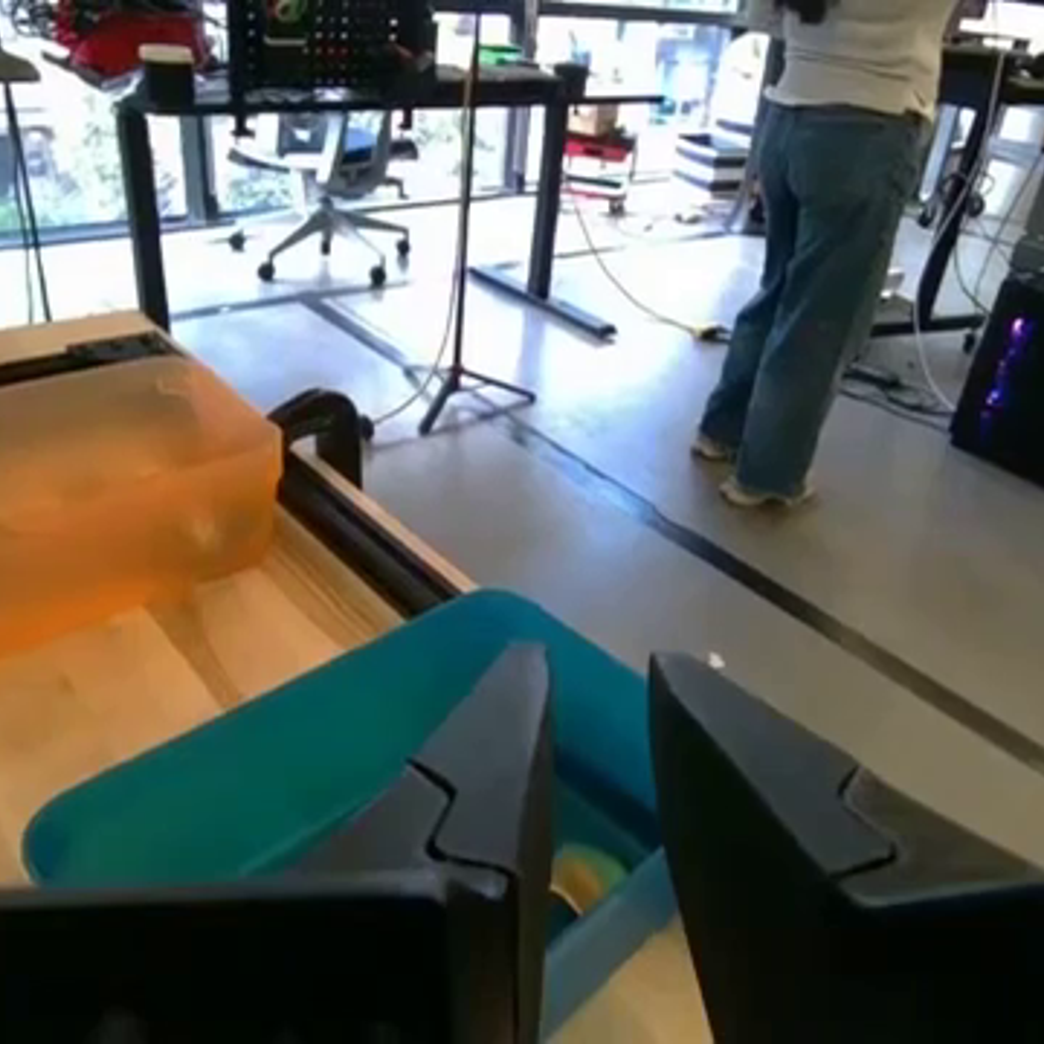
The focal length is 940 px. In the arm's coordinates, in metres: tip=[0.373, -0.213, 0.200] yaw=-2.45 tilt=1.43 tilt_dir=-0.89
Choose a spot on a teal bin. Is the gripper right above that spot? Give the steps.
Teal bin: pixel (204, 813)
Going straight down, the gripper lands: below the picture
Offset right in the picture ≈ -0.103 m
Offset up in the picture ≈ 0.136 m
Picture right, in the arm's axes = (cos(yaw), sin(yaw)) = (cos(-2.45), sin(-2.45)) = (-0.770, -0.638)
Picture up, in the arm's axes = (-sin(yaw), cos(yaw)) = (0.638, -0.770)
Move = offset right × picture right + offset up × picture up = -0.103 × (-0.770, -0.638) + 0.136 × (0.638, -0.770) = (0.166, -0.039) m
New position = tip + move = (0.373, -0.213) + (0.166, -0.039) = (0.539, -0.252) m
Length of the move = √(0.166² + (-0.039)²) = 0.171 m
Lined up (within 0.02 m)? 0.171 ≥ 0.02, so no
